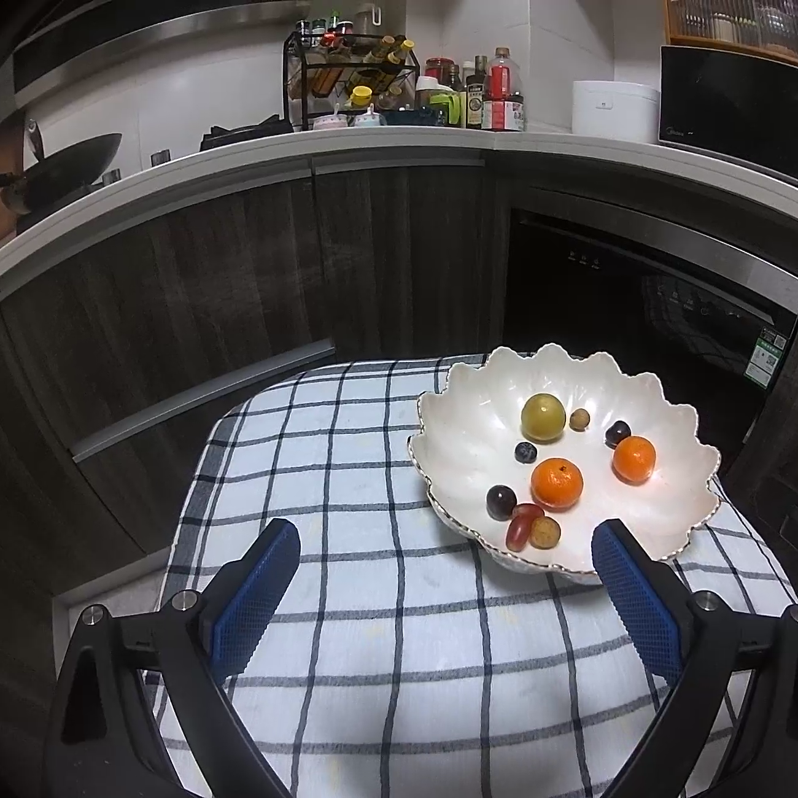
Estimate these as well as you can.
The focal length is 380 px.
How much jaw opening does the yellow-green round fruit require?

4.7 centimetres.

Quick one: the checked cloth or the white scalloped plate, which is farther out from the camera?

The white scalloped plate.

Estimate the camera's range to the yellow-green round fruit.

37.6 centimetres.

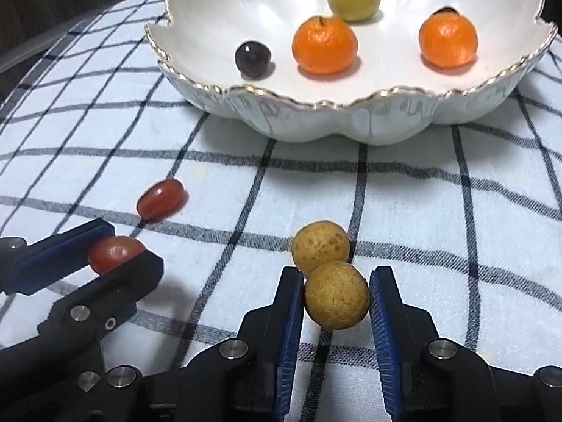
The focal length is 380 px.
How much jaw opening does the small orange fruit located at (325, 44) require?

4.6 centimetres.

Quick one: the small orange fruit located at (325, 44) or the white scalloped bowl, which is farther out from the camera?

The small orange fruit.

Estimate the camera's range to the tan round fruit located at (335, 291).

11.7 centimetres.

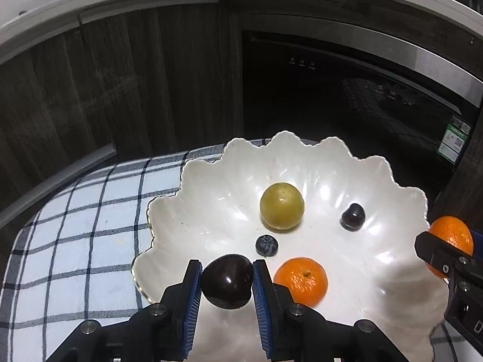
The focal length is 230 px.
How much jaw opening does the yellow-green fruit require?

4.6 centimetres.

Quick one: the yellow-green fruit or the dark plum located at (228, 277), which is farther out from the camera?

The yellow-green fruit.

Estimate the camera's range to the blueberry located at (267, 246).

22.1 centimetres.

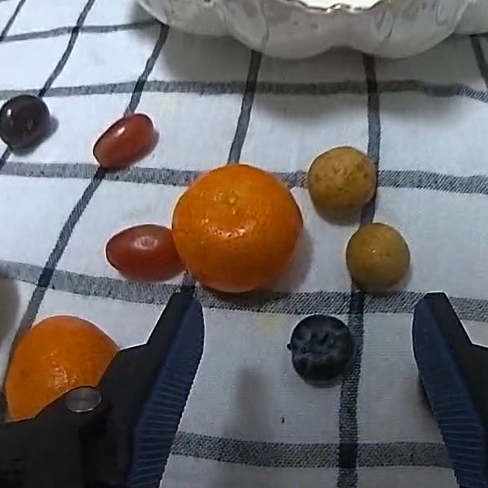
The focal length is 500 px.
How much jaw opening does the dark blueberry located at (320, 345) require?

2.0 centimetres.

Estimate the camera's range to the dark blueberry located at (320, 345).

15.3 centimetres.

